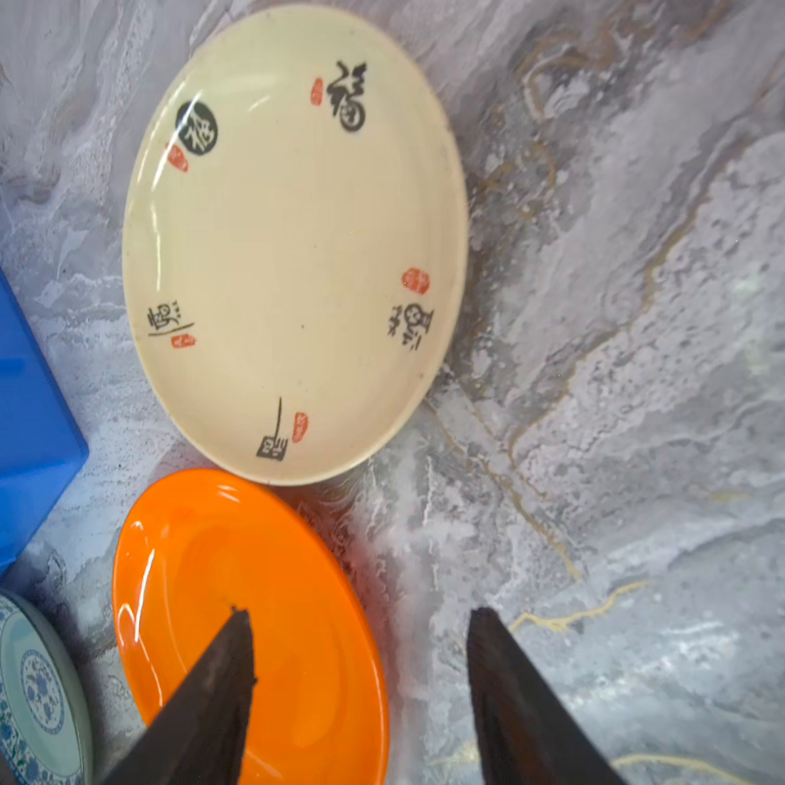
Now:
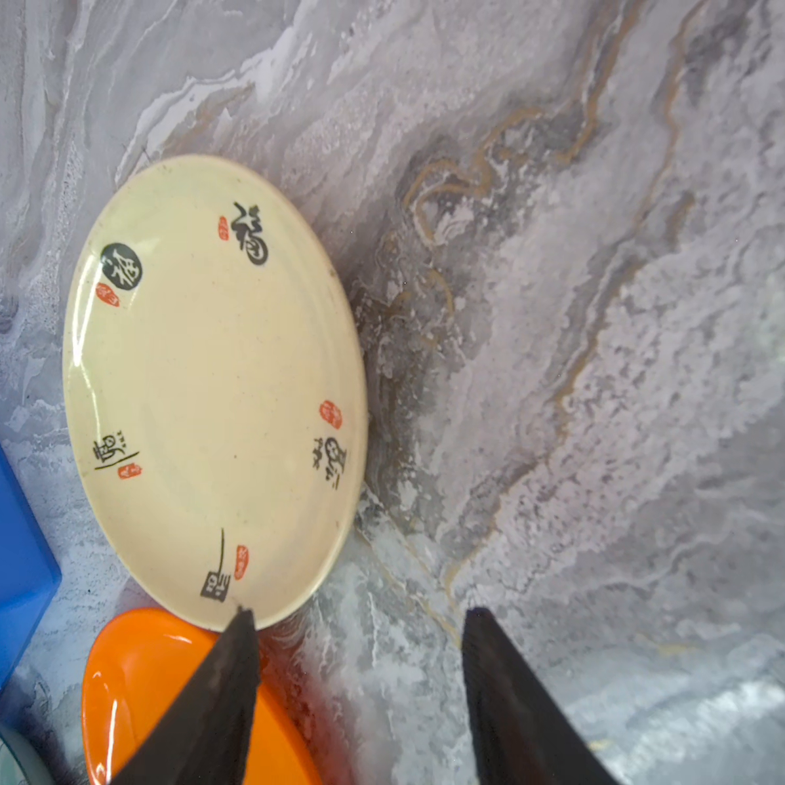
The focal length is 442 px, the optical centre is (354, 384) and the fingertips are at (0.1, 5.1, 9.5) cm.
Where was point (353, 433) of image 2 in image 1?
[442, 297]
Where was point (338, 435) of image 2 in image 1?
[422, 301]
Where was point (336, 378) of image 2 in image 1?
[429, 243]
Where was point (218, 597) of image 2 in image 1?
[275, 457]
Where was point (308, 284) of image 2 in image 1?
[410, 148]
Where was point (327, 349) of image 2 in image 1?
[424, 214]
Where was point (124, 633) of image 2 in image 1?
[168, 494]
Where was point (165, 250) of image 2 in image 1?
[247, 113]
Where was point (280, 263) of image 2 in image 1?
[378, 129]
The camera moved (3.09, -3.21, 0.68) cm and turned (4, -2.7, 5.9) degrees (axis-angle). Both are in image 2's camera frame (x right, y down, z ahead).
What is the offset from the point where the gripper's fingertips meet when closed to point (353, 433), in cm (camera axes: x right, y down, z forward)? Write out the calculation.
Same point in image 1: (442, 297)
Lens distortion: small, but non-square pixels can throw off triangulation
Estimated depth ≈ 12.1 cm
Right of the camera = (x - centre x) · depth / focal length = (353 - 354) · 12.1 / 442 = 0.0 cm
Down from the camera = (y - centre y) · depth / focal length = (433 - 384) · 12.1 / 442 = 1.3 cm
Offset = (right, down, depth) - fingertips = (0.0, 1.3, 12.1) - (0.1, 5.1, 9.5) = (-0.1, -3.8, 2.6) cm
Between the fingers? no
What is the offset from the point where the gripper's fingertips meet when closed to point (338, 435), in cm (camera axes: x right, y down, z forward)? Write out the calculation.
Same point in image 1: (422, 301)
Lens distortion: small, but non-square pixels can throw off triangulation
Estimated depth ≈ 13.3 cm
Right of the camera = (x - centre x) · depth / focal length = (338 - 354) · 13.3 / 442 = -0.5 cm
Down from the camera = (y - centre y) · depth / focal length = (435 - 384) · 13.3 / 442 = 1.5 cm
Offset = (right, down, depth) - fingertips = (-0.5, 1.5, 13.3) - (0.1, 5.1, 9.5) = (-0.6, -3.6, 3.8) cm
Between the fingers? no
